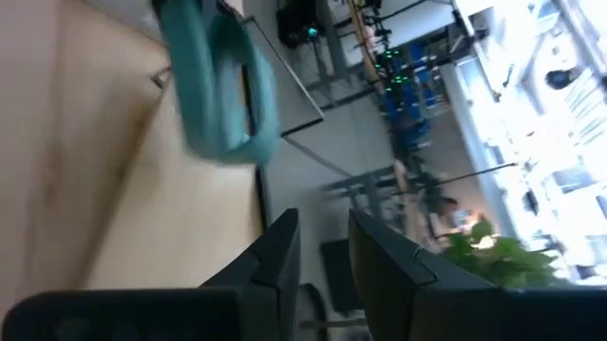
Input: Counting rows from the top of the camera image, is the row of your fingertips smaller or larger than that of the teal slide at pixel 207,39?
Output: larger
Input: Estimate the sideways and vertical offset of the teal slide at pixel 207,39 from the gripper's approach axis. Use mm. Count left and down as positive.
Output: [64, -63]
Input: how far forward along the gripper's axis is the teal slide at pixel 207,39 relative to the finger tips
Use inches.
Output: 3.6
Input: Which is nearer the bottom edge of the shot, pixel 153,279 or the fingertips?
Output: pixel 153,279
